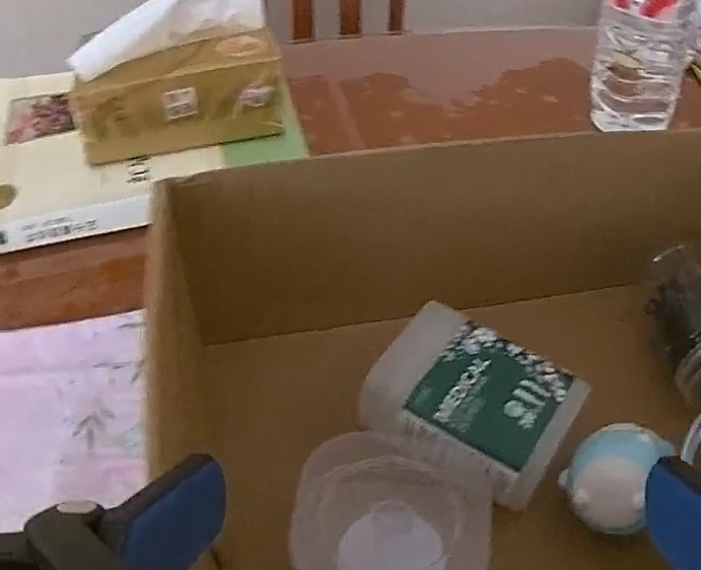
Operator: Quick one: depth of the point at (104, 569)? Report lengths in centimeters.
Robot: It's about 8.4 cm away.
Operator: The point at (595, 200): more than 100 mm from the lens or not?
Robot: yes
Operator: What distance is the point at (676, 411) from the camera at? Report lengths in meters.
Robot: It's roughly 0.335 m from the lens.
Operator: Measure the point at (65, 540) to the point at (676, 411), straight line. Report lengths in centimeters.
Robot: Roughly 31.7 cm.
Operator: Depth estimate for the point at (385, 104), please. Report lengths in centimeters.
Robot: Close to 54.2 cm.
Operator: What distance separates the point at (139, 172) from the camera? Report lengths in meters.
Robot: About 0.446 m.
